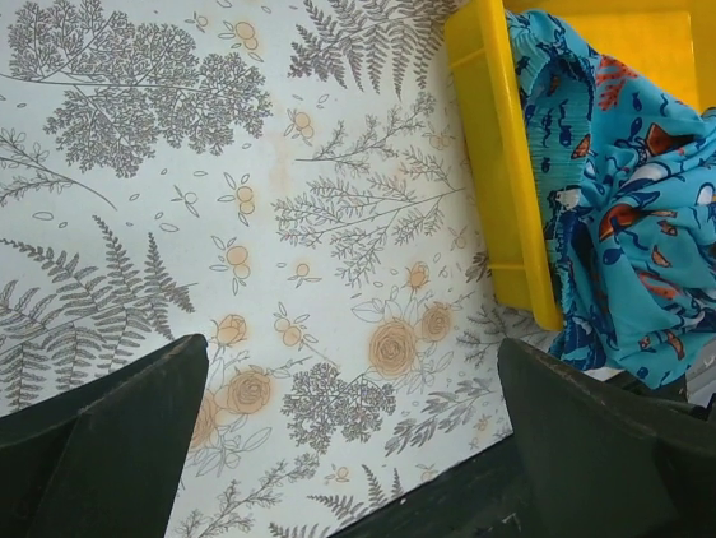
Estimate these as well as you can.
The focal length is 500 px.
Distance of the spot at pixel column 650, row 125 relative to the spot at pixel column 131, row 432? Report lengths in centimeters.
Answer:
42.4 cm
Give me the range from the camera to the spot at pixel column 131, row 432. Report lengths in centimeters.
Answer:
10.0 cm
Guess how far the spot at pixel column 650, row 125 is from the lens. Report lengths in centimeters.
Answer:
38.9 cm
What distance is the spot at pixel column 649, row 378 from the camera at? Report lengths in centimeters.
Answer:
34.2 cm
